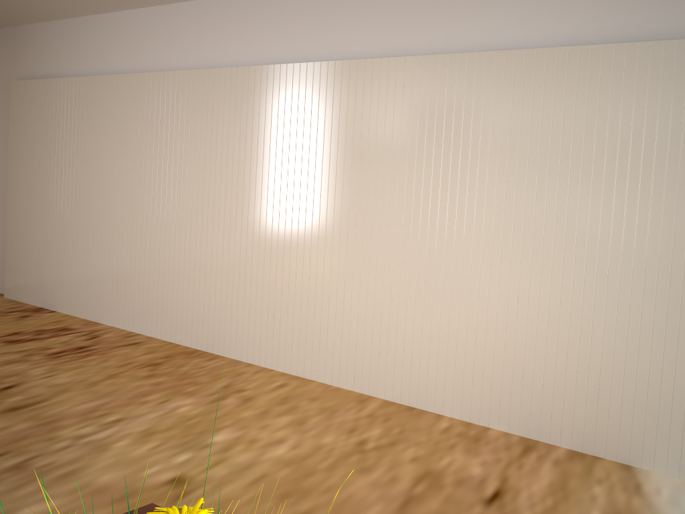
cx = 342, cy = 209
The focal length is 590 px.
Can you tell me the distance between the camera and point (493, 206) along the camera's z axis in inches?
120

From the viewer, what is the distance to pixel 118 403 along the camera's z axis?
3113 millimetres

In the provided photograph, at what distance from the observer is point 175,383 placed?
345cm

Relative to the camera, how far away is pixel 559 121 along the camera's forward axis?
288 centimetres

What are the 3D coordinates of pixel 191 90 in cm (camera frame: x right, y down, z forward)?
(-105, -84, 413)

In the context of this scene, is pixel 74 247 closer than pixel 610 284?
No

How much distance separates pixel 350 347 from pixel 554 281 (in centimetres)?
125

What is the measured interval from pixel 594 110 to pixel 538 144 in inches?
11.6

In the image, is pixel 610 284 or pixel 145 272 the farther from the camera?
pixel 145 272

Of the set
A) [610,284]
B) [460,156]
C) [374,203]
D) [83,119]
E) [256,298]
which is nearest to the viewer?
[610,284]

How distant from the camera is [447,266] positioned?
3185mm

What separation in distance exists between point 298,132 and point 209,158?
0.76m

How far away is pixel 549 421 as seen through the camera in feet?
9.60

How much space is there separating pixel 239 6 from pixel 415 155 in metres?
1.70

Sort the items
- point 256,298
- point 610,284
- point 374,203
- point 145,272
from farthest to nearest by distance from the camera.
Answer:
1. point 145,272
2. point 256,298
3. point 374,203
4. point 610,284

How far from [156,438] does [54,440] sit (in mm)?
443

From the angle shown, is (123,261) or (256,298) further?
(123,261)

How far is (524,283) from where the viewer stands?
2980 millimetres

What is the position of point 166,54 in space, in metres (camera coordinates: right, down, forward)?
(-1.30, -1.14, 4.36)

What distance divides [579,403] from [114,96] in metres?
3.82

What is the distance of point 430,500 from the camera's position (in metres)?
2.34

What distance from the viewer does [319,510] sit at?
7.30 feet

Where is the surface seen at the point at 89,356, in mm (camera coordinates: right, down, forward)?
(-1651, 956, 3855)
